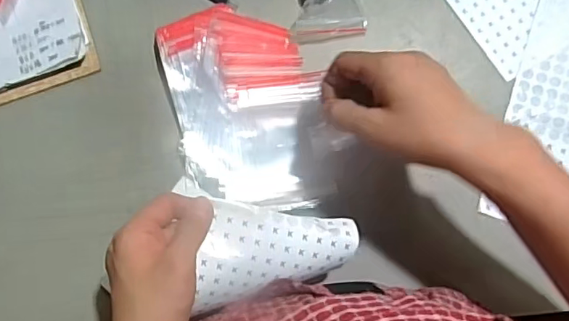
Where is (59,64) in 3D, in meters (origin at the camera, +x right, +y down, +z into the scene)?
(-0.216, -0.091, 0.480)

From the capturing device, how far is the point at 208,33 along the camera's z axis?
0.464 m

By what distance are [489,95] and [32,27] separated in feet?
1.438

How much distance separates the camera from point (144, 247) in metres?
0.360

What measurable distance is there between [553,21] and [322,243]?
0.308 m

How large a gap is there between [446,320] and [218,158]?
0.820ft

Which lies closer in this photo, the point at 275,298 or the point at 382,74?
the point at 382,74

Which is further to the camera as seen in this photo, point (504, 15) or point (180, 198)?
point (504, 15)

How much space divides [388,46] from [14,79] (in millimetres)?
357

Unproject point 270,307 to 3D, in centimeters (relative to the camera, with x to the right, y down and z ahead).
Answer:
(-1.2, 11.1, 39.8)

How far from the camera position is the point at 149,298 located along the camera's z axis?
1.100ft

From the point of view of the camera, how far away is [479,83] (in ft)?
1.669

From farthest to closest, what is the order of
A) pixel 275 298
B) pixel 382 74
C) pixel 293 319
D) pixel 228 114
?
pixel 228 114 > pixel 275 298 > pixel 382 74 > pixel 293 319

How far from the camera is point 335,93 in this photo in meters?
0.421

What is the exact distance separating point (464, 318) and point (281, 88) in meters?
0.254

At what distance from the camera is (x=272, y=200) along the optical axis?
1.527ft

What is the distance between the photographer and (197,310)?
1.330 ft

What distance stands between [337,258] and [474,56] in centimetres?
23.7

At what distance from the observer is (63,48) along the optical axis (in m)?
0.481

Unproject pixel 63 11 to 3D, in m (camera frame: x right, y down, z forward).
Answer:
(-0.215, -0.144, 0.487)

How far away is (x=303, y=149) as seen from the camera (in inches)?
19.01

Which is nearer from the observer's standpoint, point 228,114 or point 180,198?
point 180,198

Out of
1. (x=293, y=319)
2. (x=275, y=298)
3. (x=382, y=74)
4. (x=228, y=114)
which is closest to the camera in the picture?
(x=293, y=319)
